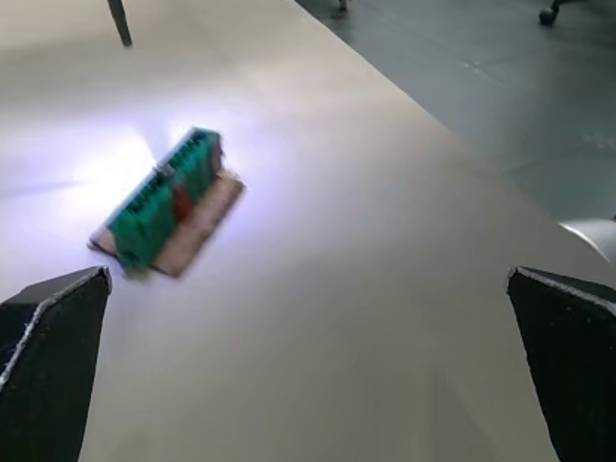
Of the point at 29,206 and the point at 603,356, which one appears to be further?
the point at 29,206

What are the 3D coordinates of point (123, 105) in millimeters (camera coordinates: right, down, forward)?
(-67, -46, 210)

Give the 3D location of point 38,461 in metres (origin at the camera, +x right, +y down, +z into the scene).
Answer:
(-0.033, 0.028, 0.067)

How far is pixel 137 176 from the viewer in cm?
17.7

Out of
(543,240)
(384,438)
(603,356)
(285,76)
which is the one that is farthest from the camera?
(285,76)

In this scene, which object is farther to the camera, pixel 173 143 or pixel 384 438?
pixel 173 143

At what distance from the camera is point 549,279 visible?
0.095 meters

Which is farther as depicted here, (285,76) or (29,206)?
(285,76)

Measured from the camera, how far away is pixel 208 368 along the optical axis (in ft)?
0.410

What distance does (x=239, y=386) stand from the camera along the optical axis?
12.2 centimetres

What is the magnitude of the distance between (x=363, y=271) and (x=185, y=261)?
0.045 meters

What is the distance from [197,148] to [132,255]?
3.7cm

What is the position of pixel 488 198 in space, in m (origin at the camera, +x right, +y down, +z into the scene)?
(0.052, -0.009, 0.175)

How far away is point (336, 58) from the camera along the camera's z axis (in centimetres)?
24.5

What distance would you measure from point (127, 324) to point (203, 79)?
12.3 cm

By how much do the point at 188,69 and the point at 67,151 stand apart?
7.0 cm

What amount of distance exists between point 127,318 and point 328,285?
4.9 centimetres

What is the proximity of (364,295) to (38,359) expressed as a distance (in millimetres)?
88

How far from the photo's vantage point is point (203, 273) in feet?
0.485

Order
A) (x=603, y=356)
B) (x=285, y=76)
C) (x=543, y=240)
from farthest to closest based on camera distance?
(x=285, y=76) → (x=543, y=240) → (x=603, y=356)

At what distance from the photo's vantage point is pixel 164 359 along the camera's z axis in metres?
0.126

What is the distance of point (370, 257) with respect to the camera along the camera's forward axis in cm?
15.5

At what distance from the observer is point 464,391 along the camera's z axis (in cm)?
12.5
